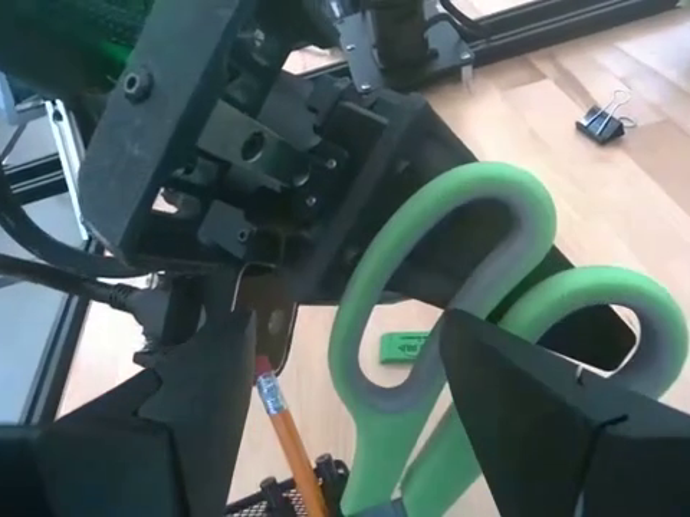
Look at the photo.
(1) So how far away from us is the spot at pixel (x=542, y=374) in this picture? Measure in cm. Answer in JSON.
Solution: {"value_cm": 7.5}
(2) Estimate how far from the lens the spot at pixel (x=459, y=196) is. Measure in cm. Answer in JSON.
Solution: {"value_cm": 10.8}
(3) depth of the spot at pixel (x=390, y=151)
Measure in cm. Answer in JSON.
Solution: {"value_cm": 11.1}
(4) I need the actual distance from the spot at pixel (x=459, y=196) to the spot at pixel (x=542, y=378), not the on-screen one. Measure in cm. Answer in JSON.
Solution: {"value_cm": 4.8}
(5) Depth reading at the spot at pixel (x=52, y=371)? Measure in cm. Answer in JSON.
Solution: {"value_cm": 35.3}
